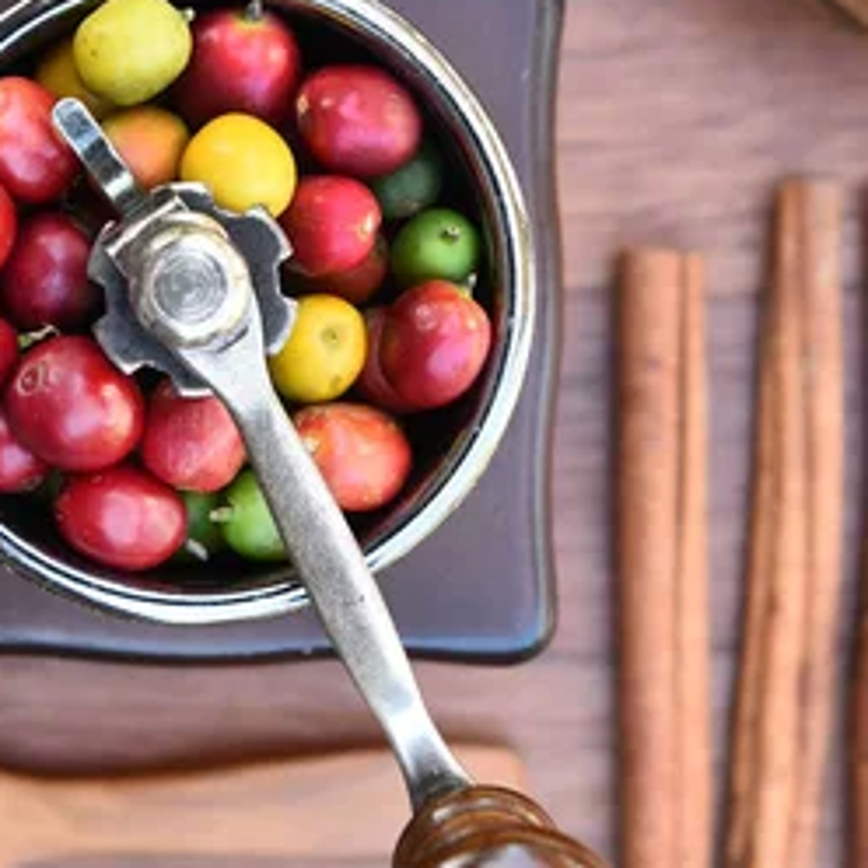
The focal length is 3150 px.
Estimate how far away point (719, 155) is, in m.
0.497
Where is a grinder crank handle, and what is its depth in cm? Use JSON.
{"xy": [467, 845], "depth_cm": 33.9}
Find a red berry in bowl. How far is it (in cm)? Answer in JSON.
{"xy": [75, 404], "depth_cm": 37.3}
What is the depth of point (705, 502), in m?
0.493
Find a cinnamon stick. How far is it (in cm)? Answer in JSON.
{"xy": [789, 614], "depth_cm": 49.2}
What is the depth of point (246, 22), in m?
0.387
